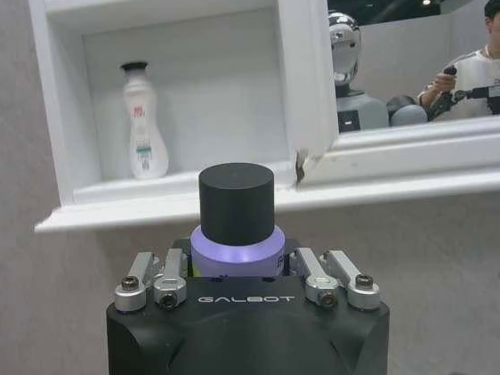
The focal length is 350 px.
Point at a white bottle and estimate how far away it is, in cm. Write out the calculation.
Pixel: (149, 154)
Opposite edges: (140, 61), (150, 178)
Size in the image = √((150 − 140)² + (178 − 61)²) = 117 px
True size ≈ 15.5 cm
Distance from the camera = focal length × true size / size in the image = 350 × 15.5 / 117 = 46.4 cm
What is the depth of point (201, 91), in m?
0.519
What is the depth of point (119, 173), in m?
0.534
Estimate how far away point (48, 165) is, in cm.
56.0
